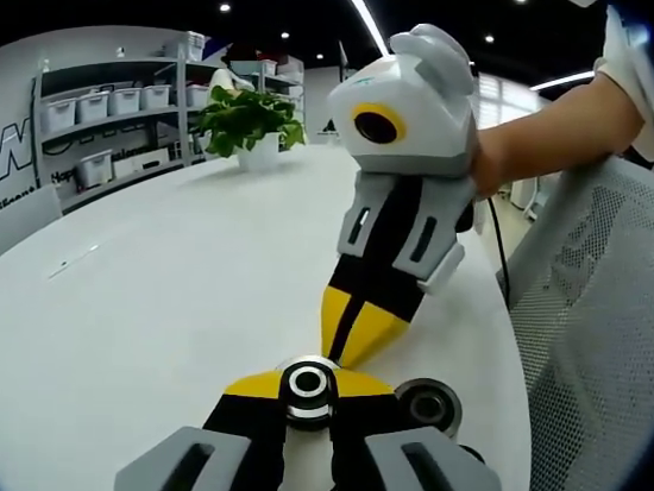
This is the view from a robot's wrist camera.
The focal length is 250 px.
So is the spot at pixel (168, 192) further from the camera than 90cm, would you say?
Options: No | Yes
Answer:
No
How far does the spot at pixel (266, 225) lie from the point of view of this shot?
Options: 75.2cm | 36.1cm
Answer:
36.1cm
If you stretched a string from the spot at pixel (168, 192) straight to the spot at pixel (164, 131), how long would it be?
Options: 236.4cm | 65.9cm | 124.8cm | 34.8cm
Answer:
236.4cm
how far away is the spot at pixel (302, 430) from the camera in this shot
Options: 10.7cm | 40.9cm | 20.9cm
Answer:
10.7cm
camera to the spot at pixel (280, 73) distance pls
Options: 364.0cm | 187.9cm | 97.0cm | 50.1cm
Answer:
364.0cm
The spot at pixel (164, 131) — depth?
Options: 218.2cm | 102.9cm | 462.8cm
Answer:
218.2cm
